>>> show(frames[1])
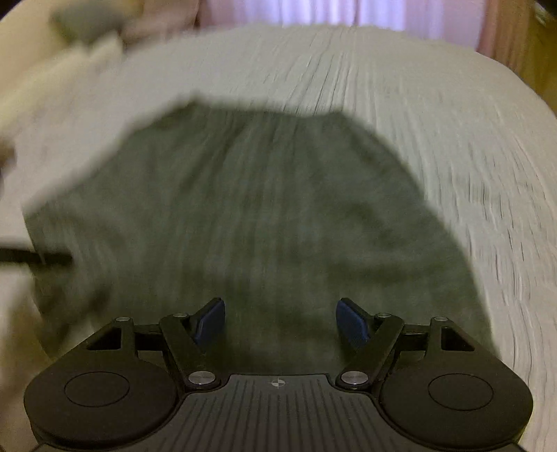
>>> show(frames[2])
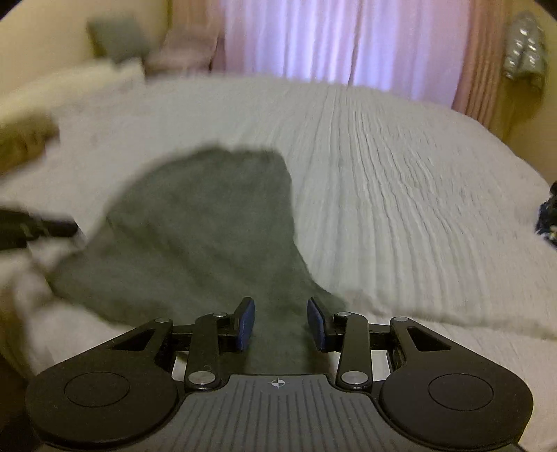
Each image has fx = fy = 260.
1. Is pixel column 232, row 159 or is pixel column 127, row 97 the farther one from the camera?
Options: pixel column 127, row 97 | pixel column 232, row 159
pixel column 127, row 97
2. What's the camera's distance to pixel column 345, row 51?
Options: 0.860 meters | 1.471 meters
1.471 meters
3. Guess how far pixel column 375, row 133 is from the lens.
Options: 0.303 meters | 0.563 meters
0.563 meters
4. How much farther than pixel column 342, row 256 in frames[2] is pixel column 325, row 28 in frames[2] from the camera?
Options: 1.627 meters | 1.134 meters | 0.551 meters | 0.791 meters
1.134 meters
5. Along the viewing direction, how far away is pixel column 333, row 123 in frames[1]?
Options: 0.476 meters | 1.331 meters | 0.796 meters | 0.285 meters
0.285 meters
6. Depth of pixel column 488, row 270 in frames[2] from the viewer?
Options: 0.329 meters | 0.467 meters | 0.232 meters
0.232 meters
